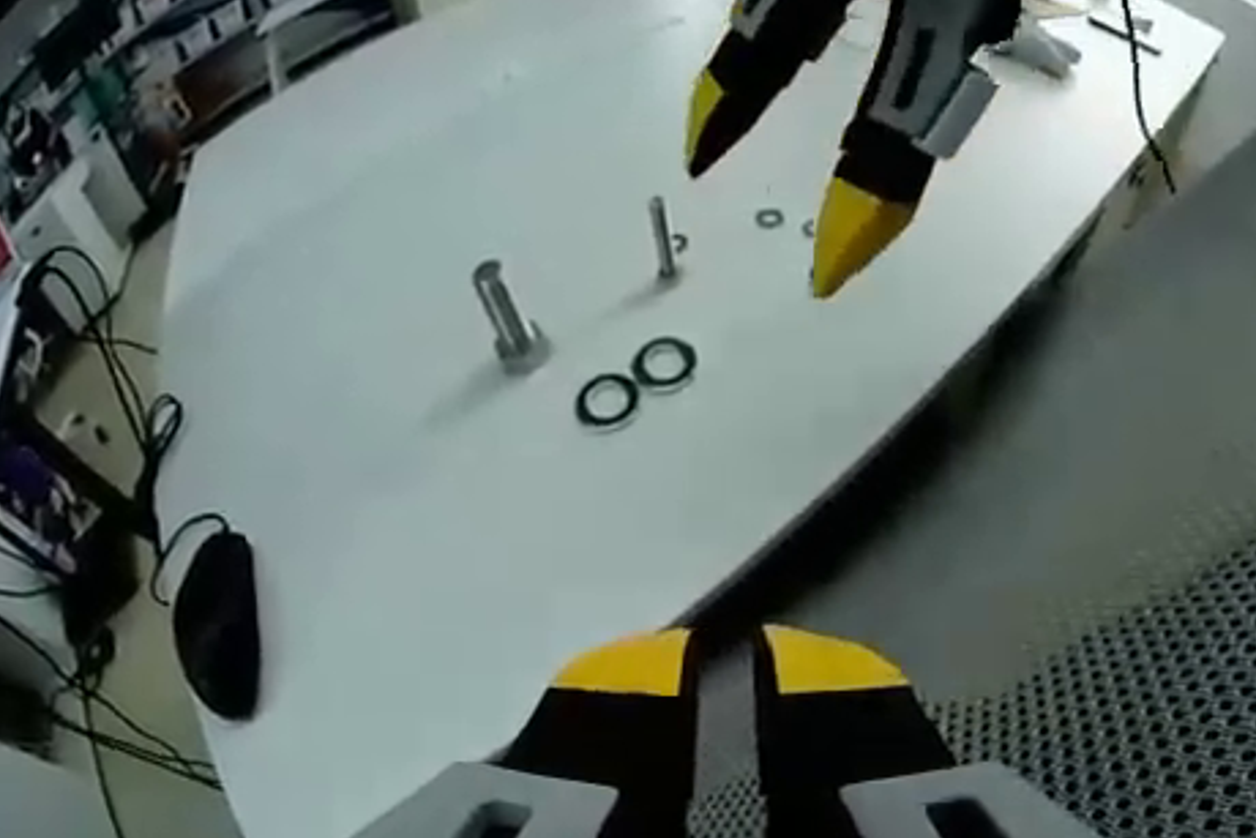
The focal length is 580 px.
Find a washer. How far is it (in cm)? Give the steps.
Pixel: (678, 348)
Edges: (641, 387), (687, 341)
Size in the image = sqrt((687 - 641)**2 + (387 - 341)**2) = 65 px
True size ~ 3.8 cm
Distance = focal length * true size / size in the image = 580 * 3.8 / 65 = 33.9 cm
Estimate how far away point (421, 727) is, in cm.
20.3
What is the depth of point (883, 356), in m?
0.31
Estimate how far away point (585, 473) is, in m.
0.28
